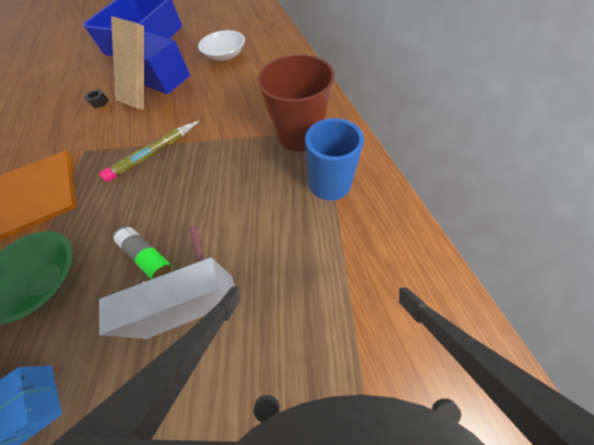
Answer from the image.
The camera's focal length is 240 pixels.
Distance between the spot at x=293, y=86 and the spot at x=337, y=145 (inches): 4.1
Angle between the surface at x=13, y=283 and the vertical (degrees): 50
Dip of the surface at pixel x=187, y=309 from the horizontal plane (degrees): 90
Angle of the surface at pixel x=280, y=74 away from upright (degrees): 9
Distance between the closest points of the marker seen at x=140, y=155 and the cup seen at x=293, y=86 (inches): 4.5
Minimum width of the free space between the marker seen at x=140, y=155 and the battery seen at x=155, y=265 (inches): 3.6
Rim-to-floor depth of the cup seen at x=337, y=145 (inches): 2.6
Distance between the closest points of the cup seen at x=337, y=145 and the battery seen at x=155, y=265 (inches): 6.6
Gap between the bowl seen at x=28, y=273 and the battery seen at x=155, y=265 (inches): 1.4
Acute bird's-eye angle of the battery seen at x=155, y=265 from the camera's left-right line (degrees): 38
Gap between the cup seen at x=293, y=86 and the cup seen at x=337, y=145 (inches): 0.8
